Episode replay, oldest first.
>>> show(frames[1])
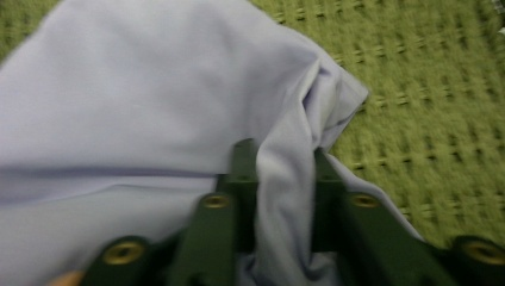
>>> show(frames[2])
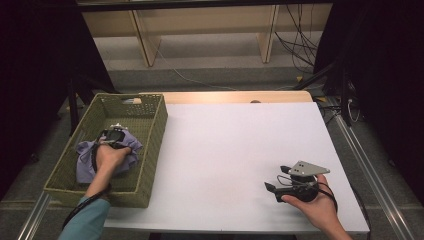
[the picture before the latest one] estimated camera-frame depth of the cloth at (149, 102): 4.2 in.
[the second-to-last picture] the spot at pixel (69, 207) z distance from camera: 3.9 in.
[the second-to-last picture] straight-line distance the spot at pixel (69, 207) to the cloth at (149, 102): 2.0 in.
